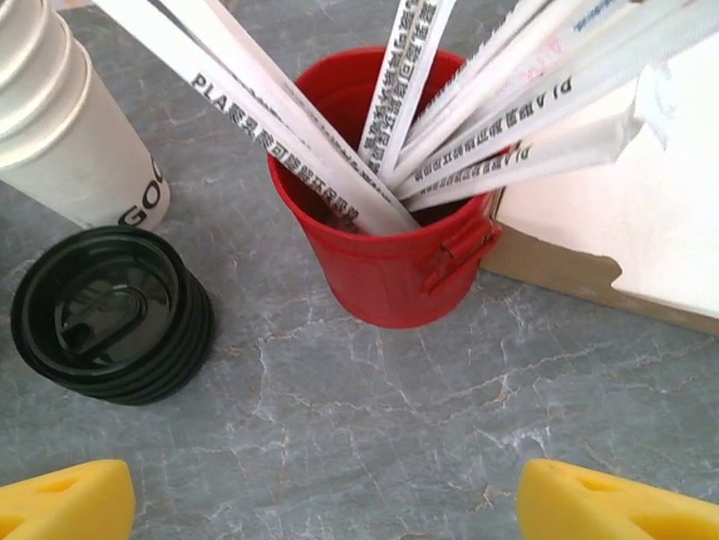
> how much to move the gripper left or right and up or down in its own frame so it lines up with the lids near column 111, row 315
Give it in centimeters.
11.6 centimetres to the left, then 5.3 centimetres down
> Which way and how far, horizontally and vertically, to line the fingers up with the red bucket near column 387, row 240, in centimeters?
2.3 centimetres to the right, then 1.3 centimetres up
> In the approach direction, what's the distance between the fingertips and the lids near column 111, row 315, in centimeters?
16.7 centimetres
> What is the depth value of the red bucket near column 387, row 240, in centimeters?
17.8 centimetres
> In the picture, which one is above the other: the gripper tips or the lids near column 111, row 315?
the lids near column 111, row 315
